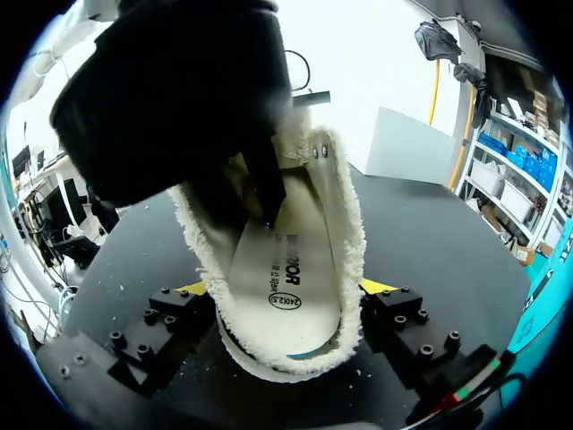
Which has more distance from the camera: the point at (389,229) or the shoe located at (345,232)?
The point at (389,229).

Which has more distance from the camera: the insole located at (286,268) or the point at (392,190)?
The point at (392,190).

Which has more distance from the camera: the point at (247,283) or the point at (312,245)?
The point at (312,245).

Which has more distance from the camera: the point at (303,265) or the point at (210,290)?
The point at (303,265).

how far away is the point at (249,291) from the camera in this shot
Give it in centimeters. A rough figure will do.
Approx. 10 cm.

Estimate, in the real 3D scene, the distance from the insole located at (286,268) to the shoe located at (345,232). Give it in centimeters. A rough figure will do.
Approx. 4 cm.

